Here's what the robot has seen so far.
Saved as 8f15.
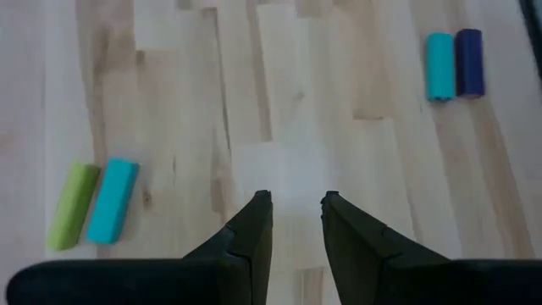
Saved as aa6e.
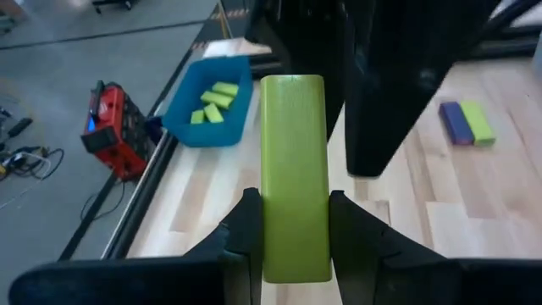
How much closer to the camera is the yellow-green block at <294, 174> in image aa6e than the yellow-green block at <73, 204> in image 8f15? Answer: 14.1 cm
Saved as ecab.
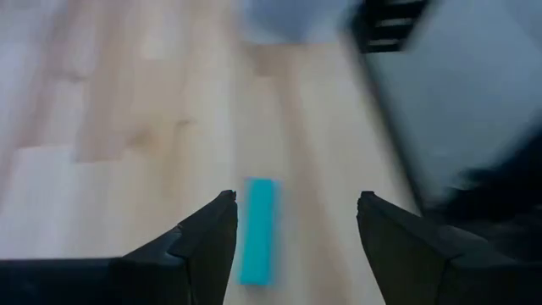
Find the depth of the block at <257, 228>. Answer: 20.7 cm
